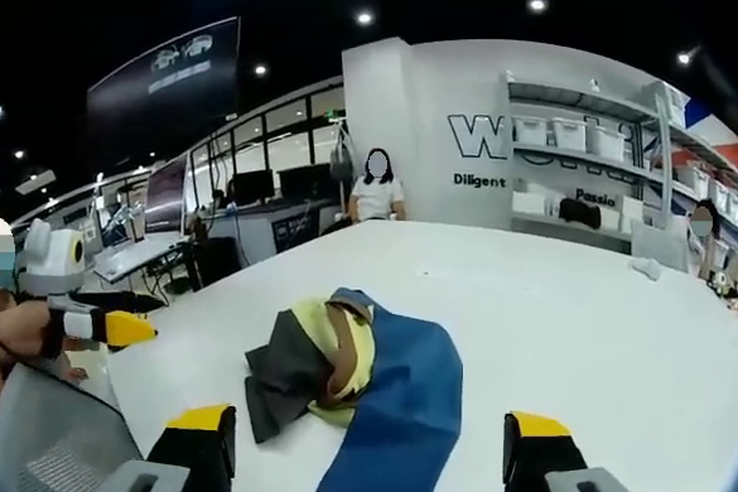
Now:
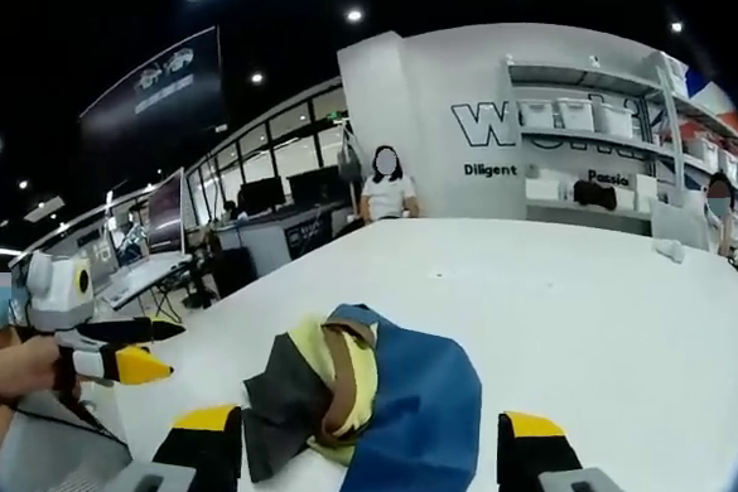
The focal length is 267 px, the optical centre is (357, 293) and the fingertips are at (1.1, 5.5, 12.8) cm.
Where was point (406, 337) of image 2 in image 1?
[397, 320]
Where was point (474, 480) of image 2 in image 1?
[460, 439]
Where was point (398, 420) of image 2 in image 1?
[391, 386]
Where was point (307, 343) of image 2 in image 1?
[309, 319]
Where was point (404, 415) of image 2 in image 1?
[397, 382]
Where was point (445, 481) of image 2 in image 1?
[435, 439]
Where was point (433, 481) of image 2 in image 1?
[424, 438]
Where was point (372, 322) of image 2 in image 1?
[369, 304]
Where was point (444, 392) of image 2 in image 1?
[431, 366]
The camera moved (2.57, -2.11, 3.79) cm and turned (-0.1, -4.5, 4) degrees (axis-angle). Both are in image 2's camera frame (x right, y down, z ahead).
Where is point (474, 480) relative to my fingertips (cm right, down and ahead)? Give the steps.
Same point in image 1: (460, 439)
Lens distortion: too large to triangulate
Depth by eye ≈ 16.1 cm
Right of the camera ≈ 9.5 cm
Down from the camera ≈ 15.1 cm
From the fingertips = (right, down, depth) - fingertips = (9.5, 15.1, 16.1) - (1.1, 5.5, 12.8) = (8.4, 9.6, 3.3) cm
Between the fingers? no
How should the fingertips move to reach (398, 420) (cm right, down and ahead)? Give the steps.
Same point in image 1: (391, 386)
Lens distortion: too large to triangulate
Depth by eye ≈ 20.5 cm
Right of the camera ≈ 3.4 cm
Down from the camera ≈ 10.7 cm
From the fingertips = (right, down, depth) - fingertips = (3.4, 10.7, 20.5) - (1.1, 5.5, 12.8) = (2.3, 5.2, 7.7) cm
Between the fingers? no
